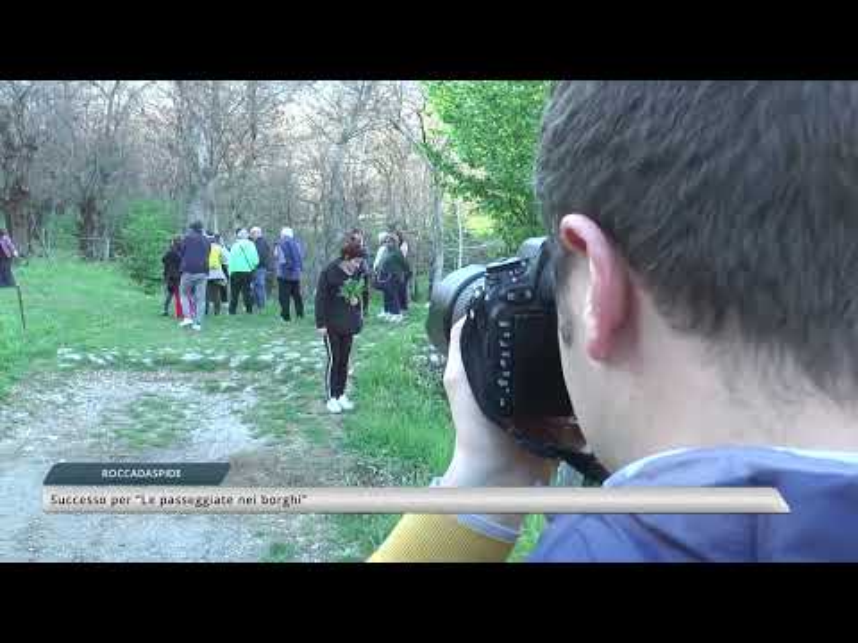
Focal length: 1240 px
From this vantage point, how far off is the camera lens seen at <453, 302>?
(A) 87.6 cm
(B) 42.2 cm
A
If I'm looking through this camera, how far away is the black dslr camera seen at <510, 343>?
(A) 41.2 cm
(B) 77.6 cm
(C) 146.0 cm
B
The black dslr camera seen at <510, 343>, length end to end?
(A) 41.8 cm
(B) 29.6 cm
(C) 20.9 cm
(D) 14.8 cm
D
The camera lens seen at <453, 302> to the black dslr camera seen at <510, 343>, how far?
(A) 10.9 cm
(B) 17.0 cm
A
